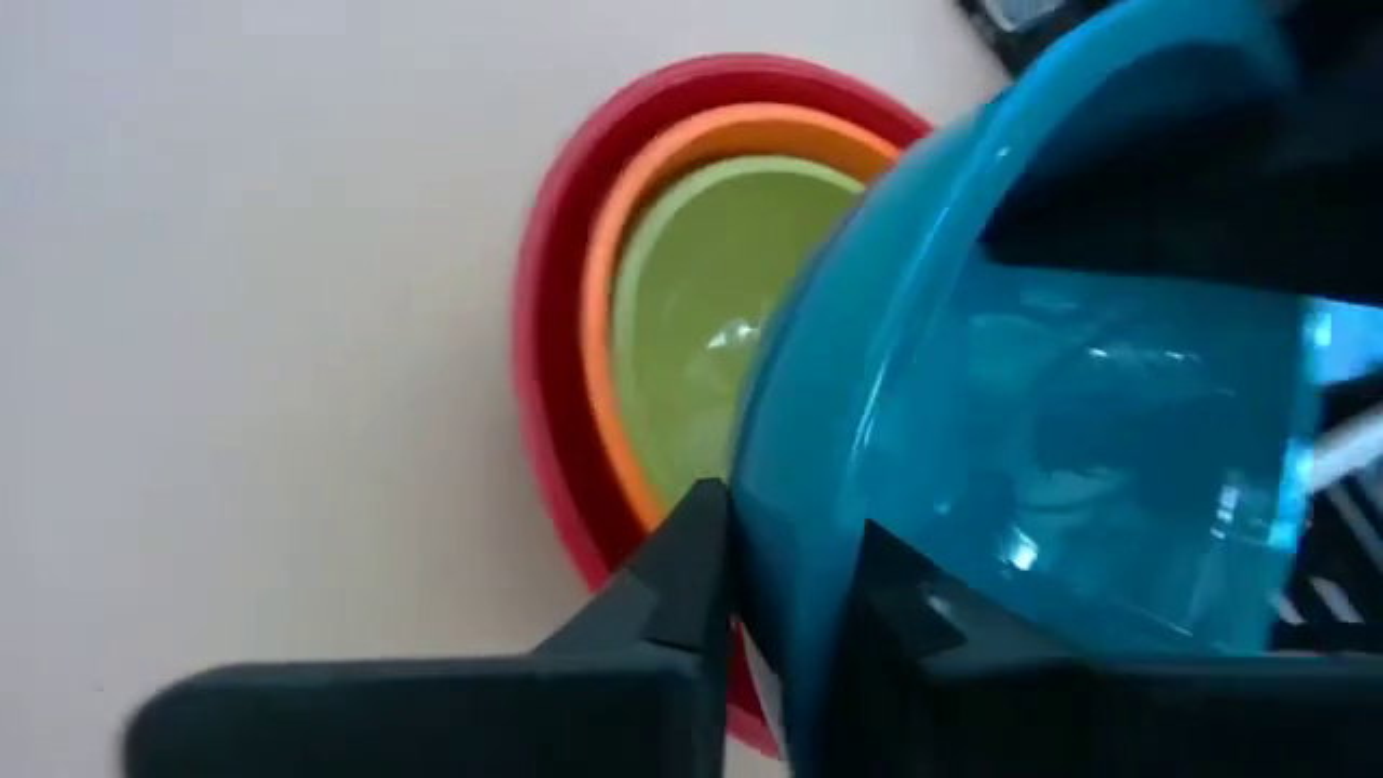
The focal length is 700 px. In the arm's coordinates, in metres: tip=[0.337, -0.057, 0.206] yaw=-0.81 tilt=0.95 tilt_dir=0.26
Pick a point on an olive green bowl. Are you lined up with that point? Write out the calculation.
Olive green bowl: pixel (703, 325)
Spot straight below the gripper: (425, 641)
Error right in the image ≈ 0.066 m
Error up in the image ≈ 0.114 m
Image right, in the arm's axes = (cos(yaw), sin(yaw)) = (cos(-0.81), sin(-0.81)) = (0.689, -0.724)
Image up, in the arm's axes = (-sin(yaw), cos(yaw)) = (0.724, 0.689)
Move = error right · image right + error up · image up = 0.066 · (0.689, -0.724) + 0.114 · (0.724, 0.689) = (0.128, 0.031) m
New position = tip + move = (0.337, -0.057) + (0.128, 0.031) = (0.465, -0.026) m
Distance to move = √(0.128² + 0.031²) = 0.132 m
Lined up (within 0.02 m)? 0.132 ≥ 0.02, so no
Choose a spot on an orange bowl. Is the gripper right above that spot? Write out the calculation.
Orange bowl: pixel (690, 161)
Spot straight below the gripper: (425, 641)
Error right in the image ≈ 0.039 m
Error up in the image ≈ 0.159 m
Image right, in the arm's axes = (cos(yaw), sin(yaw)) = (cos(-0.81), sin(-0.81)) = (0.689, -0.724)
Image up, in the arm's axes = (-sin(yaw), cos(yaw)) = (0.724, 0.689)
Move = error right · image right + error up · image up = 0.039 · (0.689, -0.724) + 0.159 · (0.724, 0.689) = (0.142, 0.081) m
New position = tip + move = (0.337, -0.057) + (0.142, 0.081) = (0.479, 0.024) m
Distance to move = √(0.142² + 0.081²) = 0.163 m
Lined up (within 0.02 m)? 0.163 ≥ 0.02, so no
